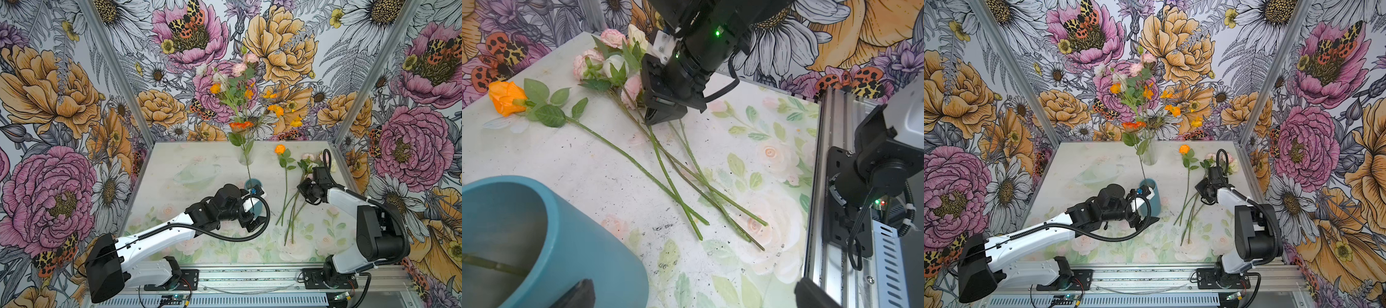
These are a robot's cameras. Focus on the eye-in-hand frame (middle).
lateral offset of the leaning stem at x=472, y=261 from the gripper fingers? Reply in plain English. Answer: The lateral offset of the leaning stem at x=472, y=261 from the gripper fingertips is 11.2 centimeters left.
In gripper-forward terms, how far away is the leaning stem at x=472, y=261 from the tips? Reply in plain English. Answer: The approach depth from the fingertips to the leaning stem at x=472, y=261 is about 1.2 centimeters.
